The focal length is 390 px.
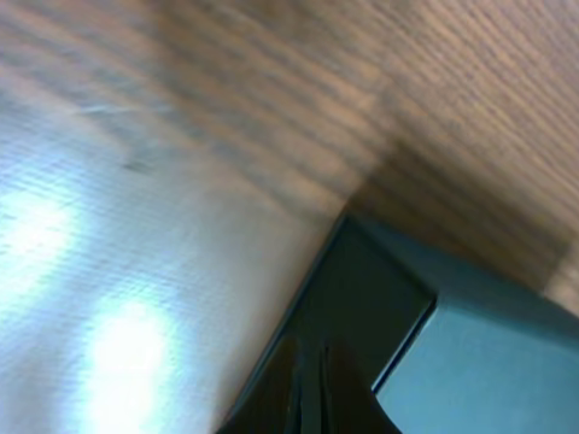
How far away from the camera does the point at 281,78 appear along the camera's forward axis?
0.171 m

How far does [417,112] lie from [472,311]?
10.4cm

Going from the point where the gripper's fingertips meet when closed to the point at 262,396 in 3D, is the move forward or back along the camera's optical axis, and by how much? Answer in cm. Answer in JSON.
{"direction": "back", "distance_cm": 3.1}

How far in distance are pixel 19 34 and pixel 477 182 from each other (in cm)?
22.7

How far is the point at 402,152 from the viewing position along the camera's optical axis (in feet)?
0.668

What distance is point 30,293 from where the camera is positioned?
174mm

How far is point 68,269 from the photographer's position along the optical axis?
17.5 cm

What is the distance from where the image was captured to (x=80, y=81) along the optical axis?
0.490 ft

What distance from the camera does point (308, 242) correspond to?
0.207 metres

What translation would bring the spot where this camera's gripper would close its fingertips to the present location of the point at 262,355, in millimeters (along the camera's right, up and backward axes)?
(-21, -46, -133)

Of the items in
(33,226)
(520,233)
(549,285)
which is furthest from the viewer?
(549,285)

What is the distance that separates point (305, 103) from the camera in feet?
0.583

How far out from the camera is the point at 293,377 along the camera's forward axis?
0.230ft

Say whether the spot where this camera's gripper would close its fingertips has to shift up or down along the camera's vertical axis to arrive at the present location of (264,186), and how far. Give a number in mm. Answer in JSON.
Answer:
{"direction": "up", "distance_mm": 49}

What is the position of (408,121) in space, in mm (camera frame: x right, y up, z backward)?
(61, 49, -198)

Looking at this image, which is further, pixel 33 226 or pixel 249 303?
pixel 249 303

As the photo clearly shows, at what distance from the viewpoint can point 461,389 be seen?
159 millimetres

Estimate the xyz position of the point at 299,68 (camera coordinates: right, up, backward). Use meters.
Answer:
(0.005, 0.065, -0.171)

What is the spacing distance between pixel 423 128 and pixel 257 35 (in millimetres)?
97

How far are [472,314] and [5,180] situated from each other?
7.28 inches

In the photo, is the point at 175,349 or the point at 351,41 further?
the point at 175,349

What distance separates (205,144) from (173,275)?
6.6 centimetres

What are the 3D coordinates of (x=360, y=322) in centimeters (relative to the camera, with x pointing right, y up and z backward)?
(3.0, -4.5, -16.6)

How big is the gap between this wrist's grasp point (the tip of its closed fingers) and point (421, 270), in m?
0.079

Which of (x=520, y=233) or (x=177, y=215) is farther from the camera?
(x=520, y=233)

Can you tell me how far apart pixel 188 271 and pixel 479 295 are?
5.33 inches

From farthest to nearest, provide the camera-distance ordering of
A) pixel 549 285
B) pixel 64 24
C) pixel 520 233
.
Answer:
1. pixel 549 285
2. pixel 520 233
3. pixel 64 24
